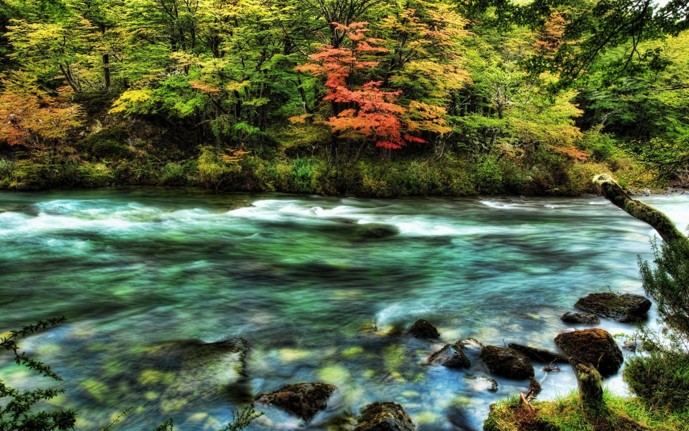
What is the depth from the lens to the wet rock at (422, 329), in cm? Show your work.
Edge pixels: (408, 332), (438, 332)
Actual size across the line of sight ≈ 38.5 cm
Size in the image = 438 - 408 = 30 px
Focal length ≈ 390 px
Depth = focal length · actual size / size in the image = 390 · 38.5 / 30 = 500.5 cm
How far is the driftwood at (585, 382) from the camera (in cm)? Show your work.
Edge pixels: (572, 357), (585, 402)
Actual size across the line of sight ≈ 33.5 cm
Size in the image = √((585 - 572)² + (402 - 357)²) = 47 px
Depth = focal length · actual size / size in the image = 390 · 33.5 / 47 = 278.0 cm
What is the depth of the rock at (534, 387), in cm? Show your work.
Edge pixels: (533, 376), (529, 400)
Actual size across the line of sight ≈ 23.0 cm
Size in the image = √((533 - 529)² + (400 - 376)²) = 24 px
Depth = focal length · actual size / size in the image = 390 · 23.0 / 24 = 373.8 cm
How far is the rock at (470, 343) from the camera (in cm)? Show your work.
Edge pixels: (454, 344), (482, 345)
Actual size across the line of sight ≈ 33.7 cm
Size in the image = √((482 - 454)² + (345 - 344)²) = 28 px
Depth = focal length · actual size / size in the image = 390 · 33.7 / 28 = 469.4 cm
